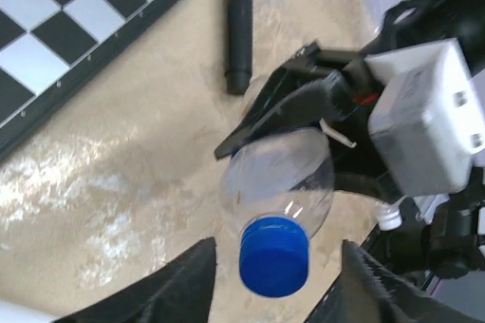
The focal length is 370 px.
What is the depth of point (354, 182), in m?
0.215
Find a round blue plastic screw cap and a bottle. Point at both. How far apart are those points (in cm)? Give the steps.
Round blue plastic screw cap: at (273, 260), depth ~ 14.4 cm
Bottle: at (277, 181), depth ~ 18.3 cm
Offset in the image plane ~ 3.1 cm
Depth offset = 18.3 - 14.4 = 3.9 cm
Straight-line distance = sqrt(offset in the image plane**2 + depth offset**2) = sqrt(3.1**2 + 3.9**2) = 5.0 cm
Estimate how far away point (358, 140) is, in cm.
21.0
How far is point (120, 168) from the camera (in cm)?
32.2
